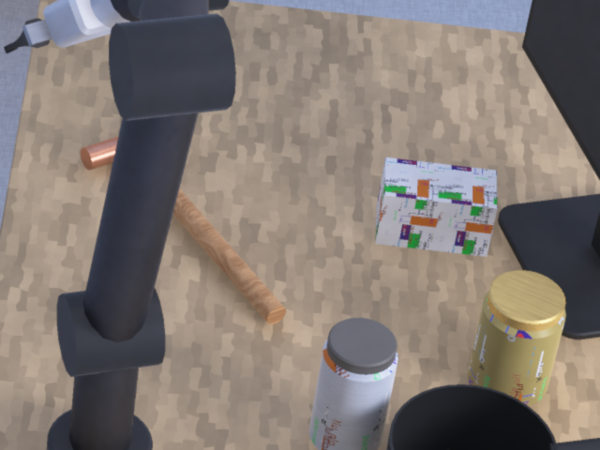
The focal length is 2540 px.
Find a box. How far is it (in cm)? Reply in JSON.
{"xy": [436, 206], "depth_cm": 283.1}
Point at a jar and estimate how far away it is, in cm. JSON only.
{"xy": [517, 336], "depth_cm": 262.6}
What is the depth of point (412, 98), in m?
3.077
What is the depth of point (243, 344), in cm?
272.6
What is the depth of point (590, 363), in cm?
276.7
